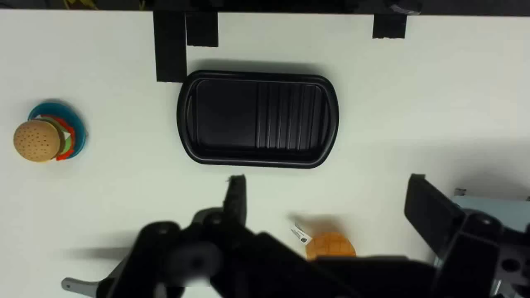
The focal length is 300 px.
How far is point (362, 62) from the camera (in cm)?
48.2
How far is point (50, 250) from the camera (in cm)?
60.5
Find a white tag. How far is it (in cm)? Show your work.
Pixel: (304, 238)
Endpoints: (291, 226), (309, 242)
Apparent span = √((309 − 291)² + (242 − 226)²) = 24 px
Physical span ≈ 4.4 cm
Depth = focal length × physical span ÷ apparent span = 300 × 4.4 ÷ 24 = 55.0 cm
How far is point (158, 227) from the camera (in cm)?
10.7
